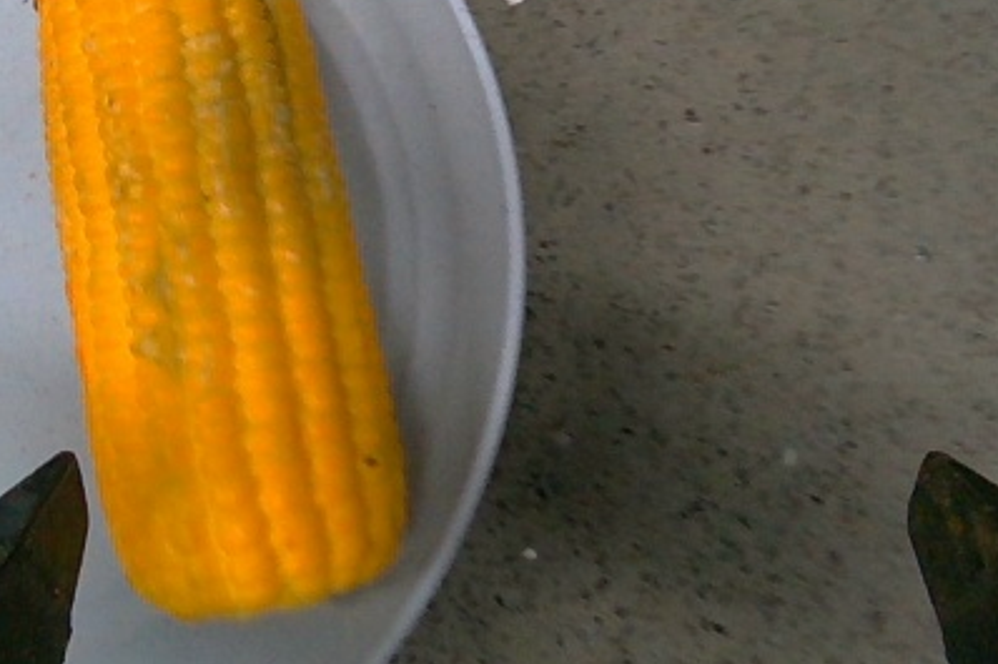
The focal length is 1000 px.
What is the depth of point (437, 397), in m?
0.18
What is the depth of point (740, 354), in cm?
21.5
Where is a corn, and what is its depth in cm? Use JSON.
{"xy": [231, 362], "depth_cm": 14.8}
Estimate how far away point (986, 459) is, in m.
0.22
